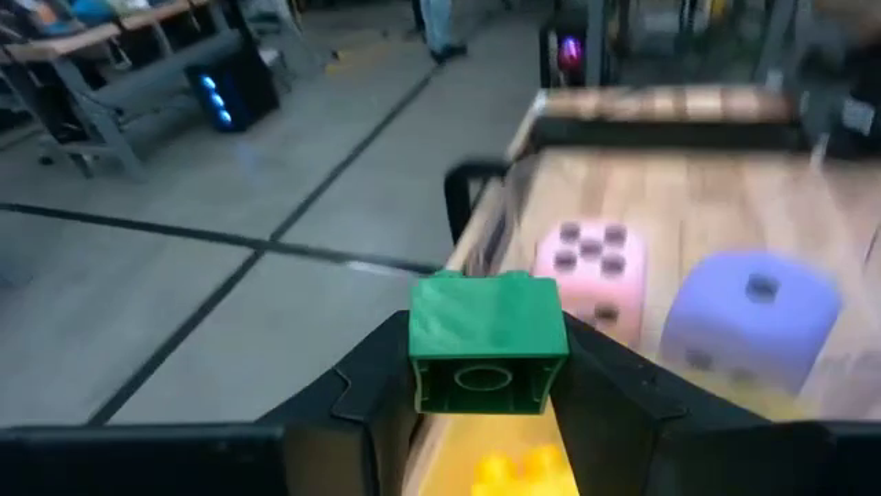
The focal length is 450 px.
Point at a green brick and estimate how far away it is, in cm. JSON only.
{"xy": [487, 342], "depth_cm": 8.8}
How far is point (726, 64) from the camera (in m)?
2.174
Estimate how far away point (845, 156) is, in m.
0.479
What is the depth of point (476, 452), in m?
0.287
